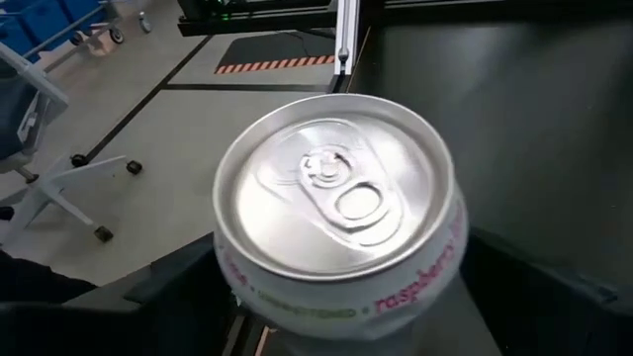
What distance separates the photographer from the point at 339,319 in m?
0.071

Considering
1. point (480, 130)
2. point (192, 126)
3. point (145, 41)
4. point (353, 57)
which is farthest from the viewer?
point (145, 41)

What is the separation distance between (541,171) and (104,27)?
360.0 cm

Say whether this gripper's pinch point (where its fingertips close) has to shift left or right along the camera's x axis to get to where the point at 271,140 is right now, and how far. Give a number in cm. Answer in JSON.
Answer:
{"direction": "left", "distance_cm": 2.4}

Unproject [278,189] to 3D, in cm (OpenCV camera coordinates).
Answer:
(-1.0, 0.2, 8.2)

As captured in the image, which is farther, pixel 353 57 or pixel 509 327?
pixel 353 57

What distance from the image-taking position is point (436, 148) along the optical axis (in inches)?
3.23

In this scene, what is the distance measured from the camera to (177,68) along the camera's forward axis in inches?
94.31

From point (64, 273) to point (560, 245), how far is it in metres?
1.720

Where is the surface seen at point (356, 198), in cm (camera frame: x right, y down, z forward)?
(0.9, 0.4, 7.9)

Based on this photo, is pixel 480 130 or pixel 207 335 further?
pixel 480 130

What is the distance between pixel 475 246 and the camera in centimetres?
9.5

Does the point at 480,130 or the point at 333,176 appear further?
the point at 480,130

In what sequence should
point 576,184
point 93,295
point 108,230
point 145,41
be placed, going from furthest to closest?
point 145,41 > point 108,230 > point 576,184 > point 93,295

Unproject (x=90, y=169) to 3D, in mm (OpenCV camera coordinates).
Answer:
(-1144, -57, 1608)

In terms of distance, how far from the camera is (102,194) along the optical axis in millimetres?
1627

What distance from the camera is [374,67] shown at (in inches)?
12.97

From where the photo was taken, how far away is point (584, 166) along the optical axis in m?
0.211

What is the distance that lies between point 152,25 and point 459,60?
11.745ft

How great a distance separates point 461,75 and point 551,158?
117 millimetres

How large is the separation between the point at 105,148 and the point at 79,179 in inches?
13.55

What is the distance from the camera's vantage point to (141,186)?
160.7 cm

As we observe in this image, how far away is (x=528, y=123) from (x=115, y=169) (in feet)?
6.391

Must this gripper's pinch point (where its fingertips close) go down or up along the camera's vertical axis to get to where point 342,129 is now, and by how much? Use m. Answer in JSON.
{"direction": "up", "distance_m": 0.033}

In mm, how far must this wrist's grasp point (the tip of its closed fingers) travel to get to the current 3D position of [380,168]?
35

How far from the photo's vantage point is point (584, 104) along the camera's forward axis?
0.248 meters

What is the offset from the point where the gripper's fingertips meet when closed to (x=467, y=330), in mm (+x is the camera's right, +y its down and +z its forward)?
(64, 56, 51)
